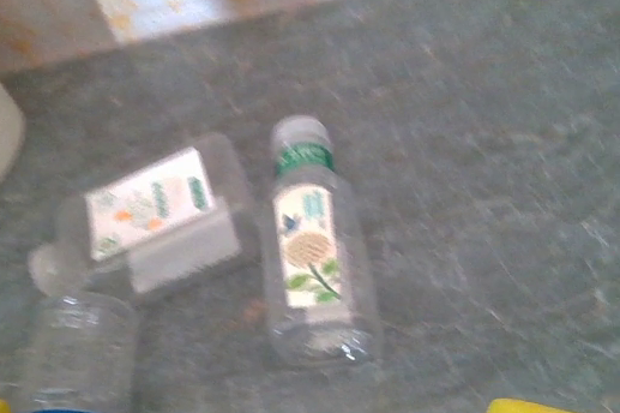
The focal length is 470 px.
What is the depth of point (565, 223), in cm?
27.7
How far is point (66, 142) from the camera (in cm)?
47.3
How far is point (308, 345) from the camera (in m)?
0.255
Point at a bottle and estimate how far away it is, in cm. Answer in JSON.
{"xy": [319, 285], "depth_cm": 24.0}
